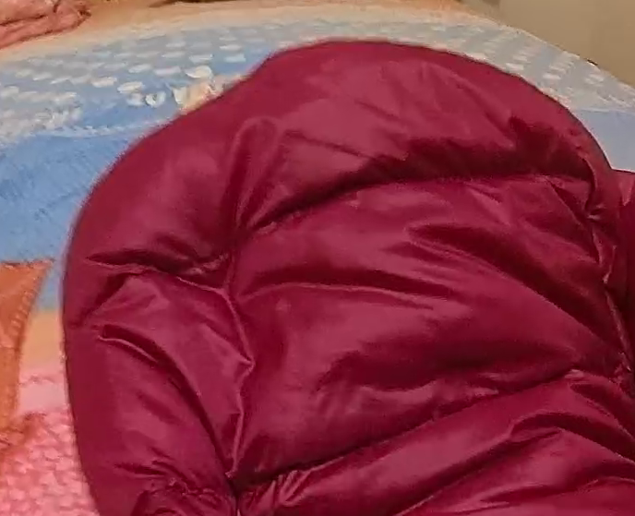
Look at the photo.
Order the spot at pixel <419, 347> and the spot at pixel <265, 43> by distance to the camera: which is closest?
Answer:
the spot at pixel <419, 347>
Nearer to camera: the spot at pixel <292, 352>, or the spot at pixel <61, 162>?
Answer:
the spot at pixel <292, 352>
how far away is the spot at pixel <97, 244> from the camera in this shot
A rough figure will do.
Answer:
0.16 m
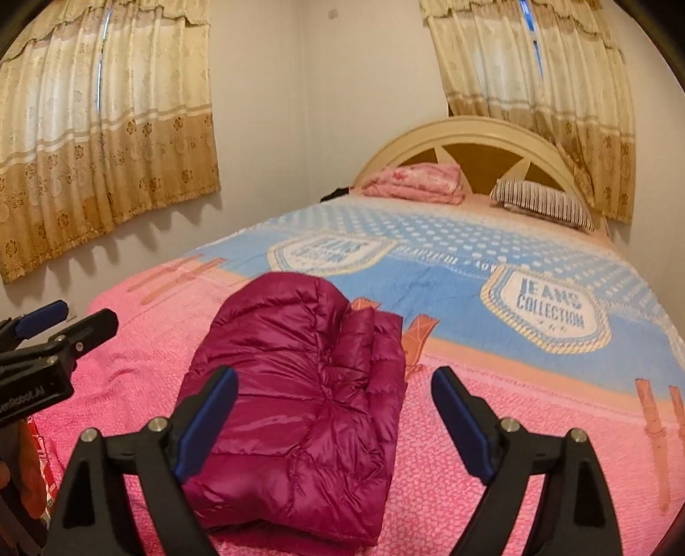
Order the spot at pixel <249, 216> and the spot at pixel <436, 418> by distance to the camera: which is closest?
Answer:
the spot at pixel <436, 418>
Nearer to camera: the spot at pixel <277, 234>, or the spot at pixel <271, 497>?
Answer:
the spot at pixel <271, 497>
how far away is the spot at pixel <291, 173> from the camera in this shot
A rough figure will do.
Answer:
2.09 m
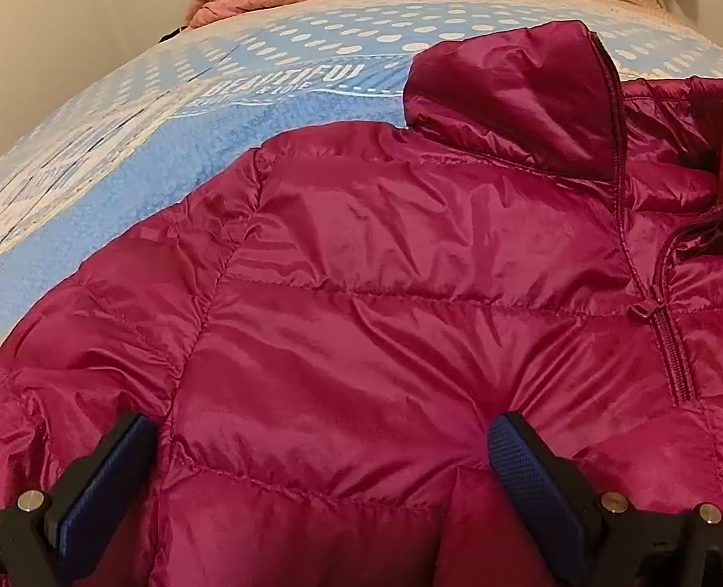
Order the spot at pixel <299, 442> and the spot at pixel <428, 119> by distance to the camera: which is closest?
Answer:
the spot at pixel <299, 442>
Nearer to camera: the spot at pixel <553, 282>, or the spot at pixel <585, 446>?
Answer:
the spot at pixel <585, 446>
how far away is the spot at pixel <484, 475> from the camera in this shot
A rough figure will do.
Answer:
0.09 m
